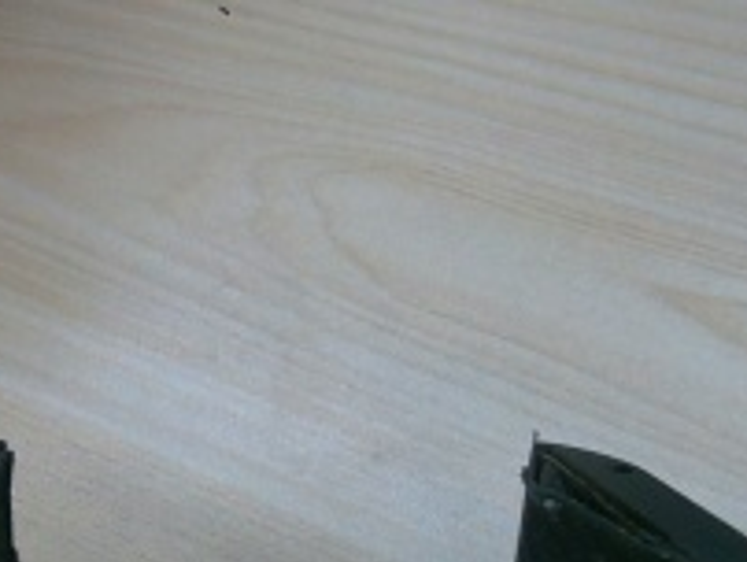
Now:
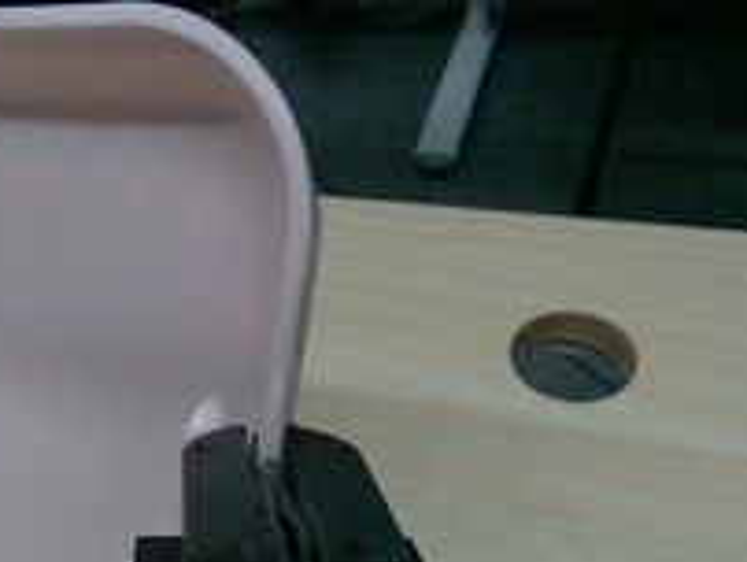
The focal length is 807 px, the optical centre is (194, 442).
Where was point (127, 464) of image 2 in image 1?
out of view
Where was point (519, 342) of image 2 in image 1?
out of view
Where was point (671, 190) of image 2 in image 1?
out of view
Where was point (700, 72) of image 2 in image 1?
out of view
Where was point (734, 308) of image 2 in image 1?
out of view
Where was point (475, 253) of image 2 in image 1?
out of view
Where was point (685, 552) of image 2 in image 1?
out of view
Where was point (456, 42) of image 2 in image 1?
out of view
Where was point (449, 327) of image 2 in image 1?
out of view
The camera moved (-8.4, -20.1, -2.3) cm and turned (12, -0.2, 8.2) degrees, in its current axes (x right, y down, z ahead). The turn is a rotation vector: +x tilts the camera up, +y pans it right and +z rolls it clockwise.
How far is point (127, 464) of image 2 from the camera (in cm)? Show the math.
Same point in image 1: out of view, so can't triangulate
Depth ≈ 15.6 cm
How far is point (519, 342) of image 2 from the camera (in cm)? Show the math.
Same point in image 1: out of view, so can't triangulate
Depth ≈ 35.2 cm
